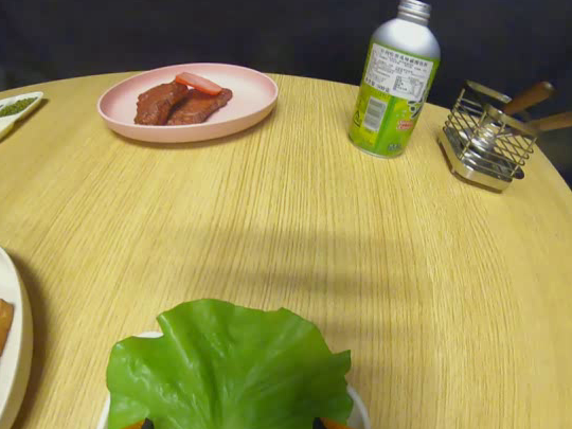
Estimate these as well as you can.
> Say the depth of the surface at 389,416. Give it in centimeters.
about 15.9 centimeters
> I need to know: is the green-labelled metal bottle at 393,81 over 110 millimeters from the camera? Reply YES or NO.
YES
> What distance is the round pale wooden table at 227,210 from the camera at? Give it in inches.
about 10.4 inches
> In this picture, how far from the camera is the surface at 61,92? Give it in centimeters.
about 45.0 centimeters
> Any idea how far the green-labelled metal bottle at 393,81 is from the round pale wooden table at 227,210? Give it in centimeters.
about 18.2 centimeters
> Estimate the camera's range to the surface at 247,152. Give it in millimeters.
about 317 millimeters
